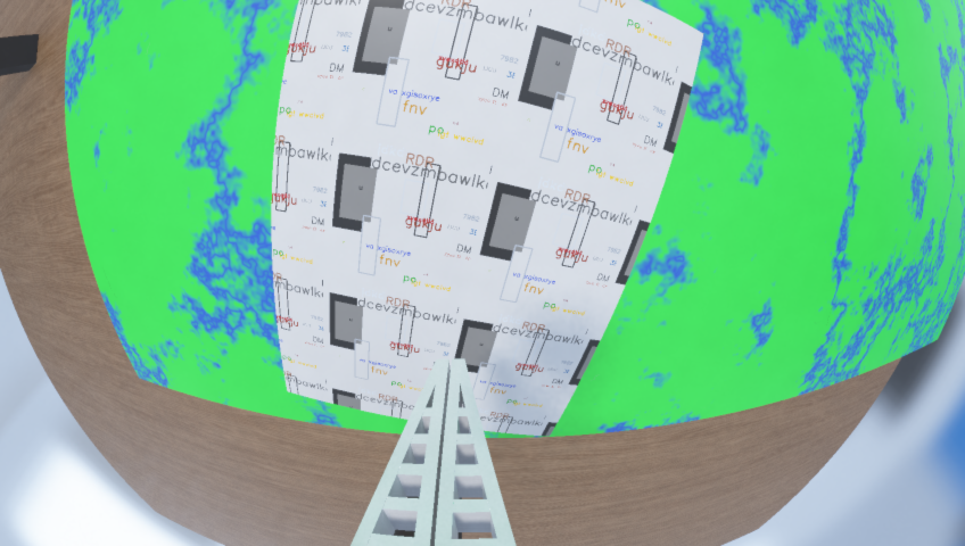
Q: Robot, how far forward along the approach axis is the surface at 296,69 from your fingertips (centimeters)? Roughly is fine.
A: The surface at 296,69 is 7 cm ahead.
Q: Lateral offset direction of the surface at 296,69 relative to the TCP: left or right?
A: Left, judging by the image.
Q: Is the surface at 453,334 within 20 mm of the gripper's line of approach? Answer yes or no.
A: no
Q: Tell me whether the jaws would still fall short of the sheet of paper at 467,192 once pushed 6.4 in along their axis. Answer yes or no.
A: no
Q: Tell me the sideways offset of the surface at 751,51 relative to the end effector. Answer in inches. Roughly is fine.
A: Looks like 7 in right.
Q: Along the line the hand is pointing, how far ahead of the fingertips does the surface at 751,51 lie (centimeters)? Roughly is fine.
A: 8 cm ahead.
